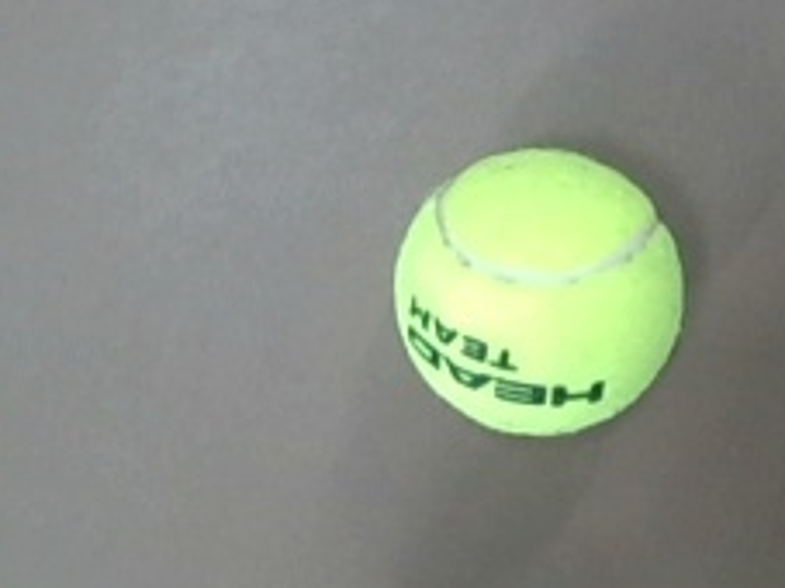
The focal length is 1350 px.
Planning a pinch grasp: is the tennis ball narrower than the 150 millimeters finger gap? yes
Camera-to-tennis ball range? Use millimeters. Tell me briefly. It's about 286 millimeters away.
